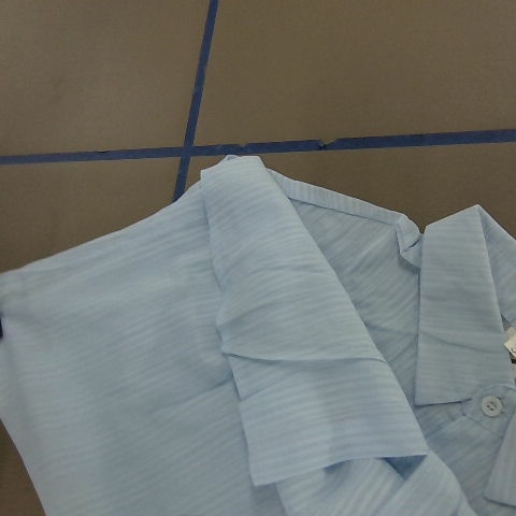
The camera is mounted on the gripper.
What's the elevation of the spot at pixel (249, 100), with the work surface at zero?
0.0 in.
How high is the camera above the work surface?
13.3 in.
